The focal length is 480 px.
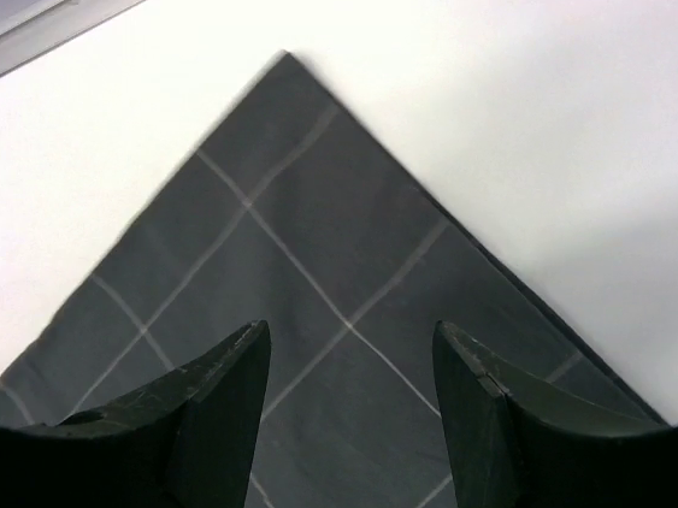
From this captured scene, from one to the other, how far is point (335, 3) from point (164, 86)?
11.5 centimetres

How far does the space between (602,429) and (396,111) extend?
21.5 centimetres

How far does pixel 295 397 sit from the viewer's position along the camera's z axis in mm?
251

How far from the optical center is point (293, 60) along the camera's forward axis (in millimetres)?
271

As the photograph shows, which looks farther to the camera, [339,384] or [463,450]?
[339,384]

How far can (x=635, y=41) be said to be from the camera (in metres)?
0.224

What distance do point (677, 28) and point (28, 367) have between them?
1.332ft

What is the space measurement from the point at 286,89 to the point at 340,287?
116mm

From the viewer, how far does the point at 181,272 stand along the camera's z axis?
27.8 cm

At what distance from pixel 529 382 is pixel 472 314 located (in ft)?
0.468

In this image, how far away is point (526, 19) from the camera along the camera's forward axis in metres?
0.238

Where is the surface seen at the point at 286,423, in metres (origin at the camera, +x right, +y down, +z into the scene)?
(-0.028, 0.090, 0.251)

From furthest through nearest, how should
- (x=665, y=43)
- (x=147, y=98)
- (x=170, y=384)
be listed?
(x=147, y=98) → (x=665, y=43) → (x=170, y=384)

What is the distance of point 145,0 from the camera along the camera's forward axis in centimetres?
30.9

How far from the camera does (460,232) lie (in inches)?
9.28

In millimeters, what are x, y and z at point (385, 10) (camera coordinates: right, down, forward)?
(26, -133, 260)

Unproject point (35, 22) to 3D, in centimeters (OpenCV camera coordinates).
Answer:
(-21.6, -16.5, 34.2)

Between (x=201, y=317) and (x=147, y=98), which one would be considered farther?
(x=147, y=98)

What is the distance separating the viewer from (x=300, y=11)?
274 mm

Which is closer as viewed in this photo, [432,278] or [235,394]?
[235,394]

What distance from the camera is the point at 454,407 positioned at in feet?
0.374

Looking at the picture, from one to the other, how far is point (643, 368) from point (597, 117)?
12.0 cm

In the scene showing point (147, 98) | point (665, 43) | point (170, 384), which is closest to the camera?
point (170, 384)
